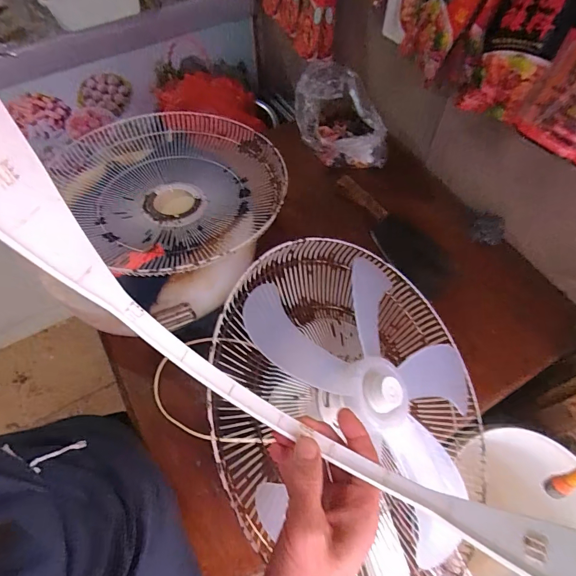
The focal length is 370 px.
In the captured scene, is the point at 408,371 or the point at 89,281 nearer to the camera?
the point at 89,281

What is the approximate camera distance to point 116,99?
127.2 centimetres

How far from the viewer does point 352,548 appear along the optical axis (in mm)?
255

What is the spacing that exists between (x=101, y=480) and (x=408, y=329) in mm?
473

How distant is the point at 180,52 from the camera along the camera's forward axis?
1.262 metres

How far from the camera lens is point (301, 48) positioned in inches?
40.65

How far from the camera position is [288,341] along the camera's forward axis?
453 mm

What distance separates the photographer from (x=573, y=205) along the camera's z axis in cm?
64.2

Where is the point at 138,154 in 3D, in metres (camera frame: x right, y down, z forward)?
(-0.325, -0.289, 0.811)

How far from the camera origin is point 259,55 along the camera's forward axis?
4.465ft

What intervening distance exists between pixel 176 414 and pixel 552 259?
2.446 ft

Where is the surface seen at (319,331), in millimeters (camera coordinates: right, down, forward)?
(44, 61, 527)

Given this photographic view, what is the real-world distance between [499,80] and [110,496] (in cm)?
75.7

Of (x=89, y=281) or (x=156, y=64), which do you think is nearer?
(x=89, y=281)

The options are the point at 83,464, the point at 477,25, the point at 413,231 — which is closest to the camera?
the point at 83,464

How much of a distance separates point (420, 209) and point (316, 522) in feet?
2.488

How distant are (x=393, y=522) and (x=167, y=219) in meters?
0.602

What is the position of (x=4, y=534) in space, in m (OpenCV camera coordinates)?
(-0.200, 0.174, 0.264)

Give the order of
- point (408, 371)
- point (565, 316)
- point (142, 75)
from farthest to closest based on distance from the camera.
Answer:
point (142, 75)
point (565, 316)
point (408, 371)

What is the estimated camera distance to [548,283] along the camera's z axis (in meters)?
0.722

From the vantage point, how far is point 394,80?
0.846 meters

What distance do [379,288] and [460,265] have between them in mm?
268

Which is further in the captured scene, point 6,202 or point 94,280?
point 94,280
